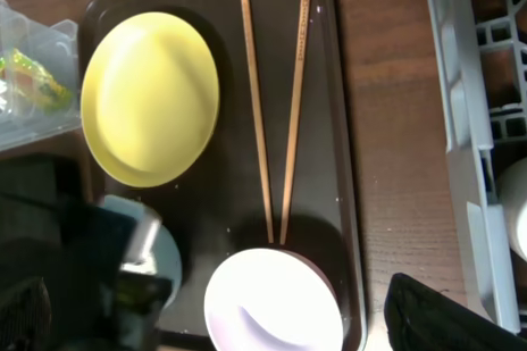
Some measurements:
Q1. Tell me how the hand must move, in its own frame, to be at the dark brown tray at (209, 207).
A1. left 0.2 cm / down 11.8 cm / forward 25.9 cm

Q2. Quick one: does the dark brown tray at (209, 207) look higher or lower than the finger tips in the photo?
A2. higher

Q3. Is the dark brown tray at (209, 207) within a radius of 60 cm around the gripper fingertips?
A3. yep

